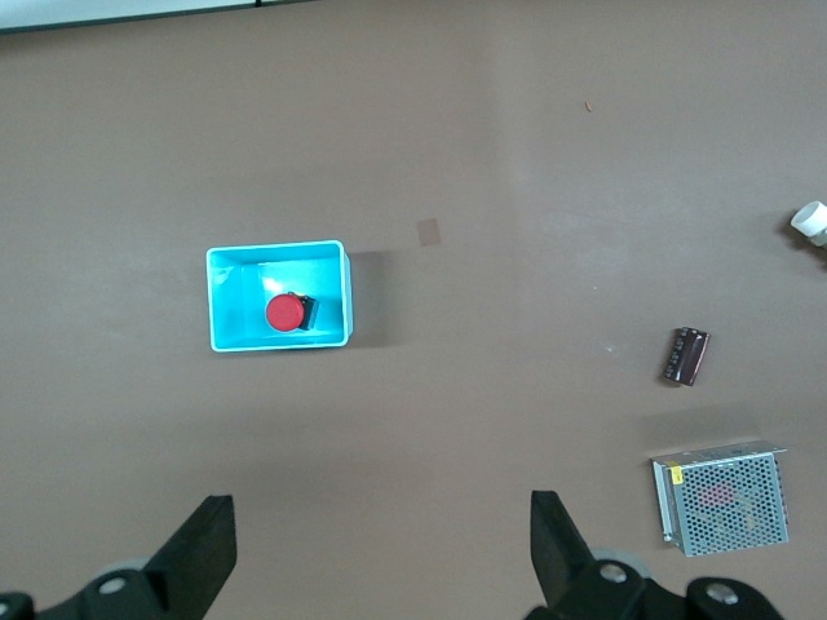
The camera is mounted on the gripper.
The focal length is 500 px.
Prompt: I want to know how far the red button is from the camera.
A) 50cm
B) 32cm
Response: A) 50cm

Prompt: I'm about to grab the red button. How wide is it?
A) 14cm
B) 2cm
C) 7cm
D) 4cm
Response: D) 4cm

